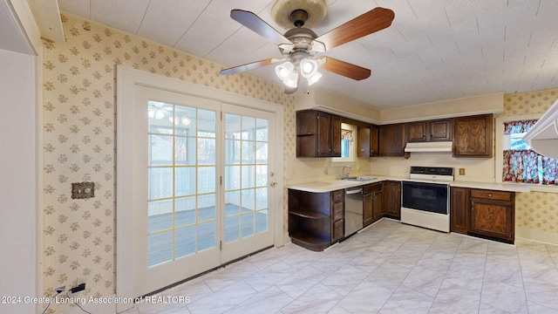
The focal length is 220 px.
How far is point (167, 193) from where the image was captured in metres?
2.29

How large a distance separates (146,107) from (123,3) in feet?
2.80

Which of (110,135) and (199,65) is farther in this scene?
(199,65)

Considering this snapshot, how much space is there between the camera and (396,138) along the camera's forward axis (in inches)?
191

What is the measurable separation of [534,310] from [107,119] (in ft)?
13.2

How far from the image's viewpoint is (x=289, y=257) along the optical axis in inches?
118

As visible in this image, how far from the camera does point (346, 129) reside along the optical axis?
4785mm

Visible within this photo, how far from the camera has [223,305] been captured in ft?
6.67

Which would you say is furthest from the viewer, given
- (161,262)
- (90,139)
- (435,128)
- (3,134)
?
(435,128)

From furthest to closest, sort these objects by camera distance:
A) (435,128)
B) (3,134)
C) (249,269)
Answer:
1. (435,128)
2. (249,269)
3. (3,134)

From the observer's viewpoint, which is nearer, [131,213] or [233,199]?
[131,213]

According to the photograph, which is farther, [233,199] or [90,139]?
[233,199]

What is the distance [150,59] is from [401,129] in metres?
4.66

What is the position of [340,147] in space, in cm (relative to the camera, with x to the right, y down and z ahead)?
(108, -16, 396)

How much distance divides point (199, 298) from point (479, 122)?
4.93 metres

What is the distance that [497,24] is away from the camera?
1784 millimetres

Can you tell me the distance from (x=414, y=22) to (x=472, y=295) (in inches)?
101

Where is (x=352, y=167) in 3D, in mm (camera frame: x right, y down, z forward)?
(1596, 217, 4875)

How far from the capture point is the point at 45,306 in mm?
1661

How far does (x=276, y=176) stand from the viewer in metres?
3.30

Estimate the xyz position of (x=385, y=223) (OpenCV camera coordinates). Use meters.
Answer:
(2.11, 1.32, 4.45)

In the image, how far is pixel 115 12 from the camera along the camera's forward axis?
1.70 meters

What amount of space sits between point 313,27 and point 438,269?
2998 mm
